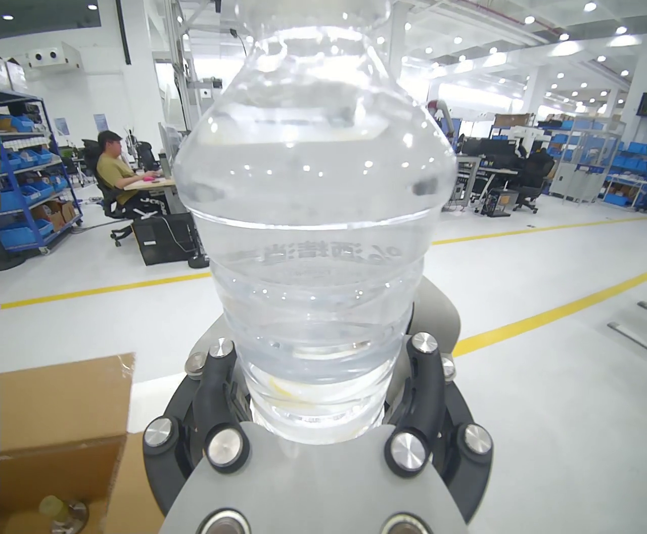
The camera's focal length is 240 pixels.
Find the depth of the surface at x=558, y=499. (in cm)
Around 77.9 cm.
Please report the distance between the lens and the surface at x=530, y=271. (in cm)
219.4 cm.
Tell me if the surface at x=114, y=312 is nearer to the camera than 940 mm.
Nope.
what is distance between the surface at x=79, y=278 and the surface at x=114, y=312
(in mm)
About 786 mm, straight-line.
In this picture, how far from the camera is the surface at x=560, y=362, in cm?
Looks like 131.3 cm.
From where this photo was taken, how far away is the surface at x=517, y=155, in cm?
Depth: 366.5 cm.
